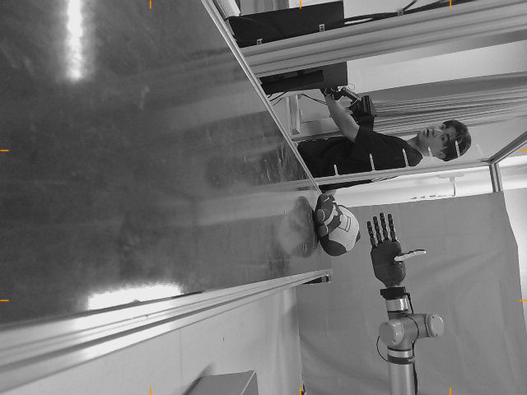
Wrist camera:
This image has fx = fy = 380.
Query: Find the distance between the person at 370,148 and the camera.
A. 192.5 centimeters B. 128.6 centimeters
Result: A
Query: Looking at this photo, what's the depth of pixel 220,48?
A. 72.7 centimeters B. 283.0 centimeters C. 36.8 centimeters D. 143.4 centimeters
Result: C
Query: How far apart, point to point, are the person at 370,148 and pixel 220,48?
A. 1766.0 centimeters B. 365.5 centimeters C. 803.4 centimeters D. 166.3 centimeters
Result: D
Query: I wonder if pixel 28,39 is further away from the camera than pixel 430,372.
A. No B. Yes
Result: A
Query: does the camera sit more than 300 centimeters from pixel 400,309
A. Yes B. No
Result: B
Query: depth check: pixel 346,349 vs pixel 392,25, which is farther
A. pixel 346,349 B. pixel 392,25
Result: A
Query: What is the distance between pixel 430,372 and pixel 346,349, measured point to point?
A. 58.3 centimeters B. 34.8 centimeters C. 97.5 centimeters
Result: B
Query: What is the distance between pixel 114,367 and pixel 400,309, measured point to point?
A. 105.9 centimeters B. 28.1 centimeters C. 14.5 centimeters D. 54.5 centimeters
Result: A
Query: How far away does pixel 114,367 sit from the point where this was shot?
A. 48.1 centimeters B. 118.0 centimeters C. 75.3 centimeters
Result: A
